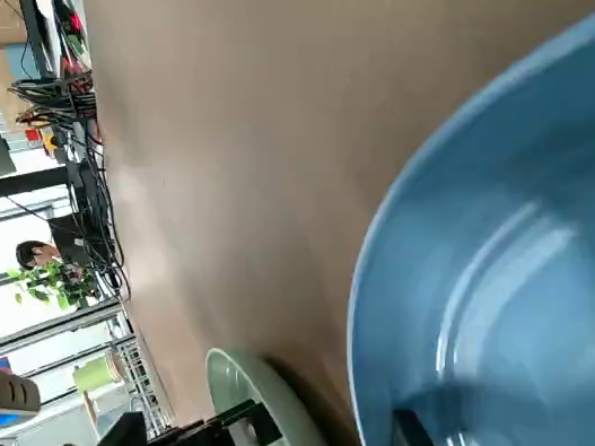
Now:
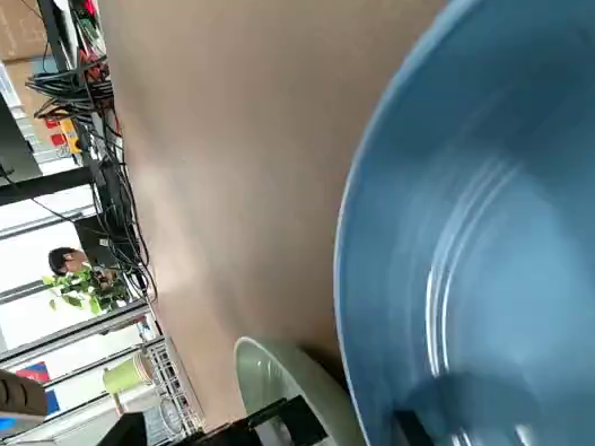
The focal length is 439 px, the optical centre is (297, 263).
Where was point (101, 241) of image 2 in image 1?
[75, 240]
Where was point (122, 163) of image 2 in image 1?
[101, 169]
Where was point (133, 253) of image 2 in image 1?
[108, 253]
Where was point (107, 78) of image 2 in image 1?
[91, 90]
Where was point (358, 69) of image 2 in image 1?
[304, 148]
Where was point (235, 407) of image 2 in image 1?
[204, 407]
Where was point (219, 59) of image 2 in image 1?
[199, 108]
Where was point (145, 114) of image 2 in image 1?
[127, 132]
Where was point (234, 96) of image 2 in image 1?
[210, 140]
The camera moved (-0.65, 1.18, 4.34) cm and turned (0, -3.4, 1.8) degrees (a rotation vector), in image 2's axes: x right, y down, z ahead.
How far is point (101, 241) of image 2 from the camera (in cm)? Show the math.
Same point in image 1: (75, 240)
Lens distortion: small
Corrected for the turn = (75, 240) rotated by (0, 3.4, -1.8) degrees = (106, 247)
Shift in y = 247 - 241 = 6 px, too small to triangulate
Depth by eye ≈ 103.5 cm
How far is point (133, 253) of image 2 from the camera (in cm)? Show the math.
Same point in image 1: (108, 253)
Lens distortion: small
Corrected for the turn = (108, 253) rotated by (0, 3.4, -1.8) degrees = (138, 259)
Shift in y = 259 - 253 = 6 px, too small to triangulate
Depth by eye ≈ 104.8 cm
